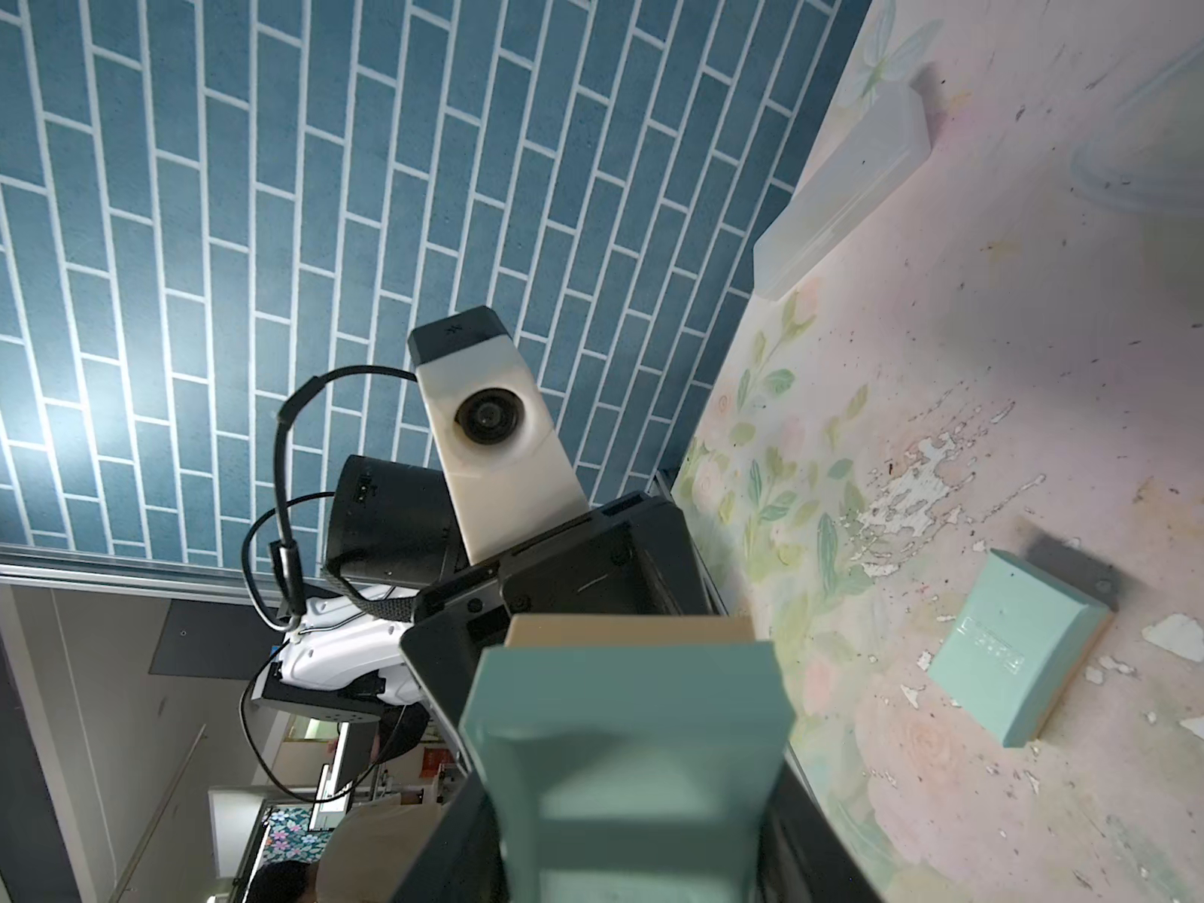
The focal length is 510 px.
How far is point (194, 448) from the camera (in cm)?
62.0
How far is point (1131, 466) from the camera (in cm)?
24.9
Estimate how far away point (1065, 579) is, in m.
0.266
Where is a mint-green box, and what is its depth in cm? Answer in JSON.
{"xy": [1028, 625], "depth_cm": 25.1}
